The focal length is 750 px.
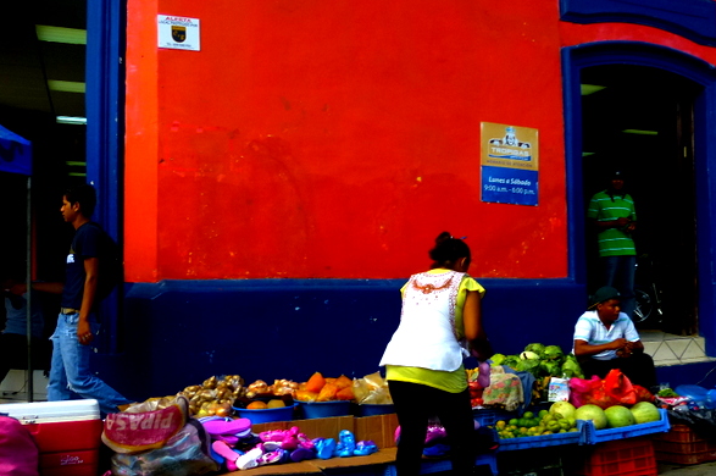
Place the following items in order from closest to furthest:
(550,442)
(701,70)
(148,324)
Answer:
(550,442) < (148,324) < (701,70)

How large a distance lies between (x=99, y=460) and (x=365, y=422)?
1672mm

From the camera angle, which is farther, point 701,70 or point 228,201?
point 701,70

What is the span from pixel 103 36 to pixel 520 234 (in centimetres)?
420

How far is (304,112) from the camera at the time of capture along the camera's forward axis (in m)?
6.57

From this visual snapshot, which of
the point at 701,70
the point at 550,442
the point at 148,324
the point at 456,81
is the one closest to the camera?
the point at 550,442

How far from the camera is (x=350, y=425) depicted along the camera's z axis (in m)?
4.90

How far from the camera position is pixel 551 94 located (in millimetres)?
7658

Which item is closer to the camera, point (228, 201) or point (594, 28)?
point (228, 201)

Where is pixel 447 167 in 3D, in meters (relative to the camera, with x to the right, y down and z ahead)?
(0.84, -0.66, 7.07)

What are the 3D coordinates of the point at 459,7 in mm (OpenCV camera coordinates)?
(979, -2222, 7267)

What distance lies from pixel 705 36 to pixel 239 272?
608 cm

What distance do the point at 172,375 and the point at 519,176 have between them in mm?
3779

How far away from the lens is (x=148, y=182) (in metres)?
6.09

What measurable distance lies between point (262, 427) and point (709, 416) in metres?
3.27

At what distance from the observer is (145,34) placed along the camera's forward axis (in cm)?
625

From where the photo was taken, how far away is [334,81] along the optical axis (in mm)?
6699

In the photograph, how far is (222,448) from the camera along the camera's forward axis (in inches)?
174

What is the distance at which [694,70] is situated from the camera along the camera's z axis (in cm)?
856

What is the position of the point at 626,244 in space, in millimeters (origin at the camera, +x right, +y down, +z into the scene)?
(3201, 81, 8873)

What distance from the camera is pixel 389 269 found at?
6781 mm

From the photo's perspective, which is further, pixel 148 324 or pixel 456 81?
pixel 456 81

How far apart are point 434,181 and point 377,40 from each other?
1.39 m
